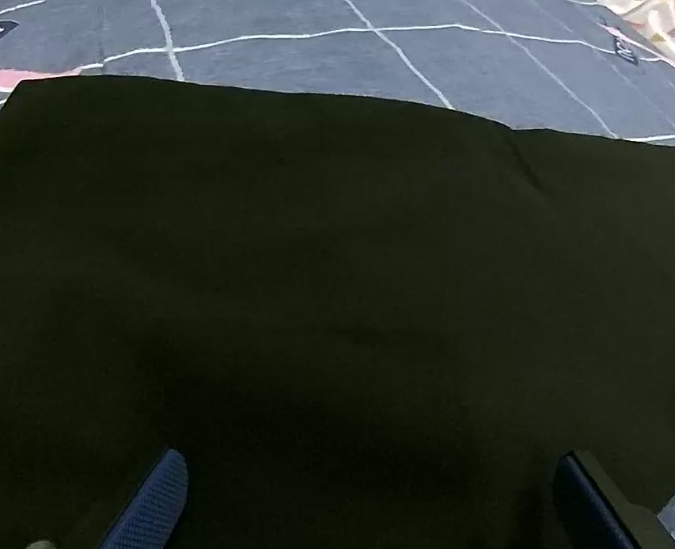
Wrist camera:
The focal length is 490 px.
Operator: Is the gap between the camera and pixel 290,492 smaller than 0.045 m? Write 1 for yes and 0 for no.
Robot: 0
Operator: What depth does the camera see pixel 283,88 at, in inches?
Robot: 8.3 in.
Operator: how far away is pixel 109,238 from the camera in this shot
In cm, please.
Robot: 13.1 cm.
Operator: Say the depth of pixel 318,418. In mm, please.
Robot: 117 mm.
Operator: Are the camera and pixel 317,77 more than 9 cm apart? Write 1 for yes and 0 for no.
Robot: 1
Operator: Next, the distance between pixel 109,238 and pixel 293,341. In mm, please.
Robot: 62 mm.
